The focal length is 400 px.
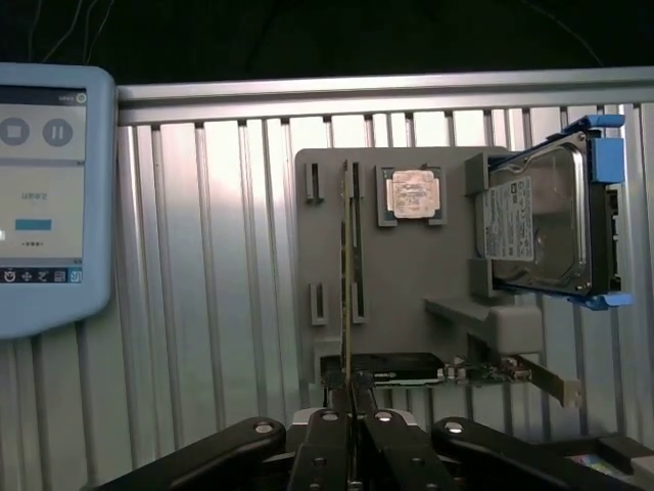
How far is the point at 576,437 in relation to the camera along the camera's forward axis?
15.56 inches

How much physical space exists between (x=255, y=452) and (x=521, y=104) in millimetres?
418

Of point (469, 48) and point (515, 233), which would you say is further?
point (469, 48)

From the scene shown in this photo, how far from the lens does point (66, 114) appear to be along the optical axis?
0.335 meters

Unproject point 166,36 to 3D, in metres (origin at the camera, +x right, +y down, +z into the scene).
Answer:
(-0.473, -0.633, 1.179)

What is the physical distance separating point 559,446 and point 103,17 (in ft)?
4.829

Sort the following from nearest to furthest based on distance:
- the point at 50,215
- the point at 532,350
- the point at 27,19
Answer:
the point at 532,350
the point at 50,215
the point at 27,19

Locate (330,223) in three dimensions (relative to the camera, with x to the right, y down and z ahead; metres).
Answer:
(0.004, -0.025, 0.373)

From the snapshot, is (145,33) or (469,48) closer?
(145,33)

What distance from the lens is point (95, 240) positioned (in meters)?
0.331

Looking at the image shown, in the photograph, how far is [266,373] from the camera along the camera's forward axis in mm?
375

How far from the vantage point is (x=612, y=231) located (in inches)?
9.41

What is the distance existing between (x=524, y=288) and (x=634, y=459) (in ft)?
0.628

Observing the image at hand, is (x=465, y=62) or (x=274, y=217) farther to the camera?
(x=465, y=62)

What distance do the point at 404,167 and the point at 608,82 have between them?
23.4 centimetres

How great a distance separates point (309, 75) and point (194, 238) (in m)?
0.978

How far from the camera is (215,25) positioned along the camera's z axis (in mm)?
1187

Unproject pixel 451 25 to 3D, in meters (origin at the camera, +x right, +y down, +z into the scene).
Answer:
(0.392, -0.706, 1.249)

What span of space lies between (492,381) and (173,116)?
358 mm

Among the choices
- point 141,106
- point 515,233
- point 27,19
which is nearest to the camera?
point 515,233

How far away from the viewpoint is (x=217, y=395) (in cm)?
37.1

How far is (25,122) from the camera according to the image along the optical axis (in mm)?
332

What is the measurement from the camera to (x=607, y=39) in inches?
51.45
